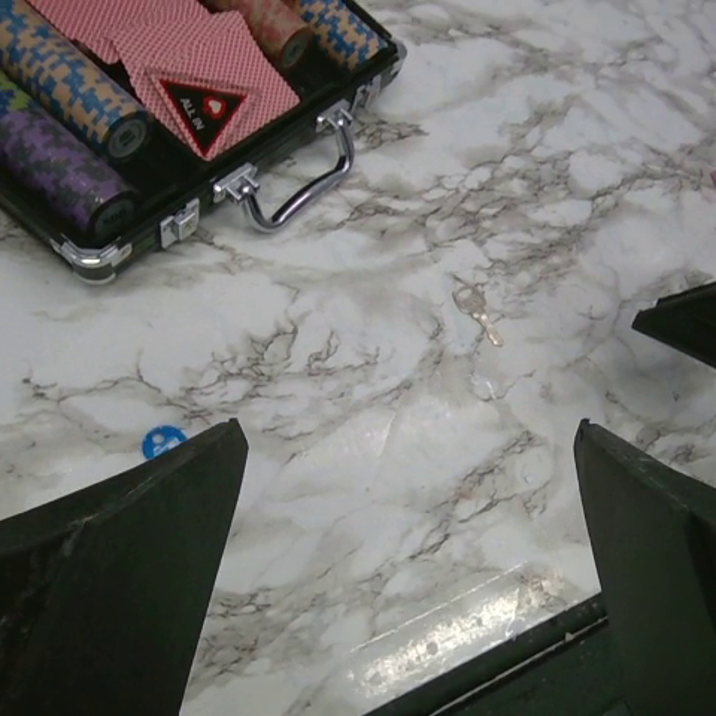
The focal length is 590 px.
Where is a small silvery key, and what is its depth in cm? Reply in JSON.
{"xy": [467, 297], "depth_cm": 43.8}
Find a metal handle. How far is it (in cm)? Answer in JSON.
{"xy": [239, 187], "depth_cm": 35.7}
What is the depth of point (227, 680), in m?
0.291
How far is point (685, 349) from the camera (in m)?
0.375
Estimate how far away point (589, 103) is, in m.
0.590
